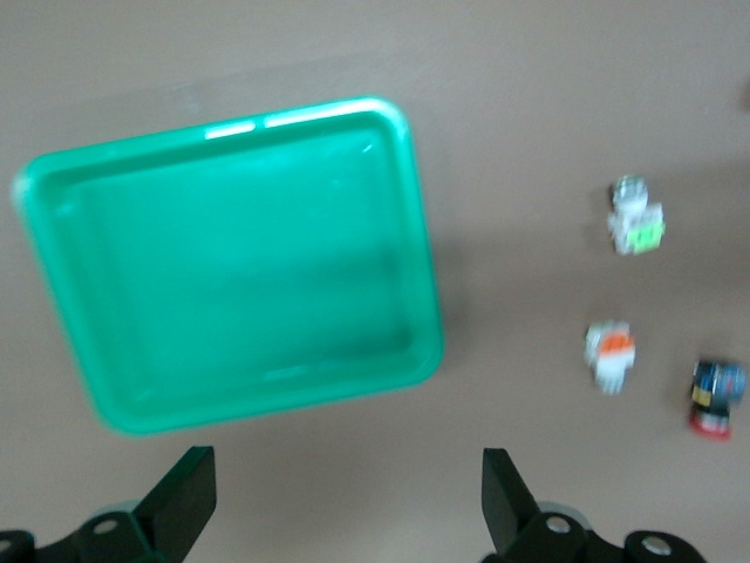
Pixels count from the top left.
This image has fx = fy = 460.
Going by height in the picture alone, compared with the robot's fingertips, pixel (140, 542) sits lower.
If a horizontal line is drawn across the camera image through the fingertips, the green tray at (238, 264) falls above it.
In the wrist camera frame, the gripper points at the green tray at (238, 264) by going up.
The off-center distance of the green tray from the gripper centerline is 12.3cm to the left.
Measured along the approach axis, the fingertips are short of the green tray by 27.3cm.
